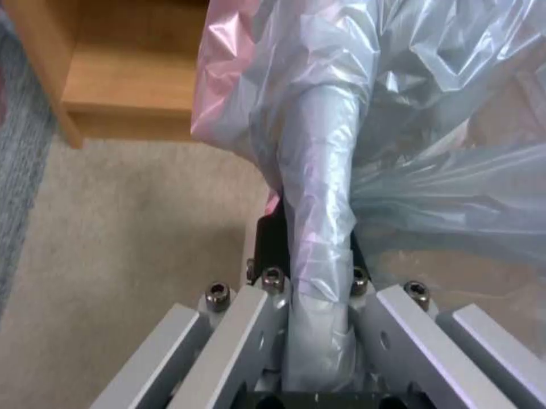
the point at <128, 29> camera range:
43.0 centimetres
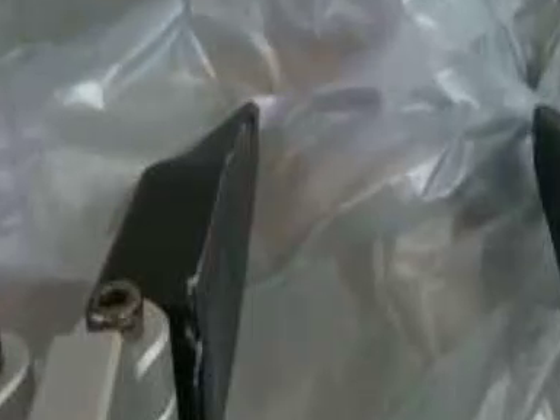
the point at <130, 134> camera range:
14.0 centimetres
